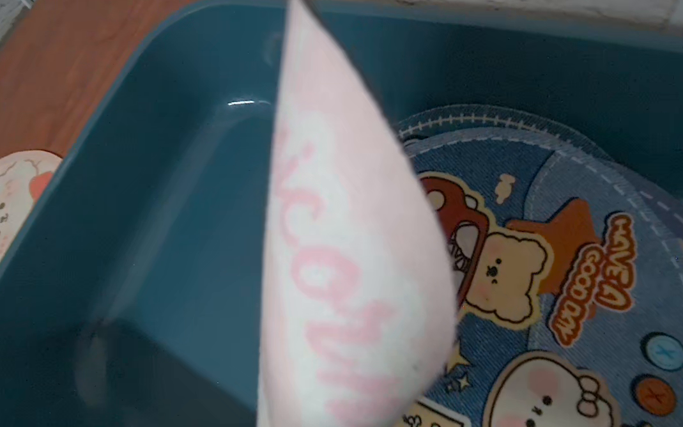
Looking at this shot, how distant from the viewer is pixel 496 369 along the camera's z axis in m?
0.185

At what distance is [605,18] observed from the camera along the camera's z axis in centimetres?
27.4

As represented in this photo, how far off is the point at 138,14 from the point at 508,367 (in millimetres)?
392

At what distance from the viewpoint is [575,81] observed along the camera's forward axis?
0.203 metres

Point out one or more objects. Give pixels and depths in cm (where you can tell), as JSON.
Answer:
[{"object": "blue coaster", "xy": [538, 330], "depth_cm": 18.8}, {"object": "pink coaster", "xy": [347, 278]}, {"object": "box", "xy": [80, 211], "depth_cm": 24.1}]

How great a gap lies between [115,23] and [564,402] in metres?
0.430

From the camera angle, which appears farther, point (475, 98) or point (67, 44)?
point (67, 44)

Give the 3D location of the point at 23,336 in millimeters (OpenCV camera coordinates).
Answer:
(-179, 65, 222)

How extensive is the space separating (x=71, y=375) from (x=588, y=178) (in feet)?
0.983

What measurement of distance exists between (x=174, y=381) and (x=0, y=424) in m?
0.082

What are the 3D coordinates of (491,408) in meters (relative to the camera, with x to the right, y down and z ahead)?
(0.061, 0.076, 0.180)

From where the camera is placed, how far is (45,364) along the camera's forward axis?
0.764 feet

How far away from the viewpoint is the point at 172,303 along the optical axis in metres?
0.251

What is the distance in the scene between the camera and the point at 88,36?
0.392 m

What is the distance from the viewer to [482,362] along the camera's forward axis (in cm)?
18.7

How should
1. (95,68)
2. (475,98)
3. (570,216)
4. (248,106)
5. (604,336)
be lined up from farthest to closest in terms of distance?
1. (95,68)
2. (248,106)
3. (475,98)
4. (570,216)
5. (604,336)

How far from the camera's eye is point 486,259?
0.205m

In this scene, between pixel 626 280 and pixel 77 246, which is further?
pixel 77 246
